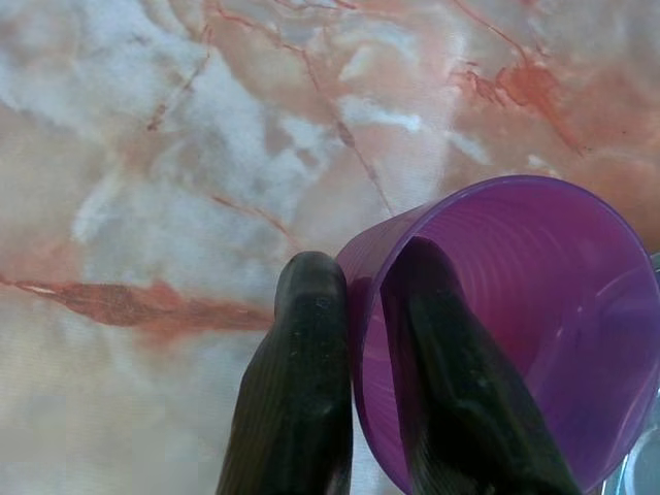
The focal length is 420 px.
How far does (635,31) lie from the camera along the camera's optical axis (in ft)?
0.70

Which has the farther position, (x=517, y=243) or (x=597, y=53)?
(x=597, y=53)

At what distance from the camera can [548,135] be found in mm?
200

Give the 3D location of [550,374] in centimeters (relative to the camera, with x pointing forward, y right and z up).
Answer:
(11.9, 6.3, -3.7)

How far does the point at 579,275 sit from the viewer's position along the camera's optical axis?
0.11 metres

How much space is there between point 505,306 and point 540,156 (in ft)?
0.32

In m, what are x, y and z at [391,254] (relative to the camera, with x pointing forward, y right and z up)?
(0.077, 0.011, -0.002)

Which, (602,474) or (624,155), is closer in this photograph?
(602,474)

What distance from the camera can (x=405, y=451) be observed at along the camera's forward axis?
7.2 centimetres

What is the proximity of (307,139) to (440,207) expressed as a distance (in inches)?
4.40

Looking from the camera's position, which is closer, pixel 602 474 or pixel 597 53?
pixel 602 474

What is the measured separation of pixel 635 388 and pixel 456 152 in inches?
4.90

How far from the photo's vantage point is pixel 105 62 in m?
0.18

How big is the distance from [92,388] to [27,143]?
0.10 m

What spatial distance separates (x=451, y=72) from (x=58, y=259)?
0.19m

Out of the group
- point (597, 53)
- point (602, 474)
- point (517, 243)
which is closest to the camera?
point (602, 474)

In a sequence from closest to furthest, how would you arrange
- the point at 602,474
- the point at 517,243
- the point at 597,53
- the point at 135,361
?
the point at 602,474, the point at 517,243, the point at 135,361, the point at 597,53

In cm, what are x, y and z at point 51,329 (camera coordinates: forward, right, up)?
(16.2, -11.0, -3.3)

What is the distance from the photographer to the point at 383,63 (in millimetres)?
198

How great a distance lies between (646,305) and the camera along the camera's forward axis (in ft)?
0.31

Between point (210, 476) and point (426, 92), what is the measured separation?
0.19 metres

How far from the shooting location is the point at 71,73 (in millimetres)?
181

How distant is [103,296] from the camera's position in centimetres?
16.6
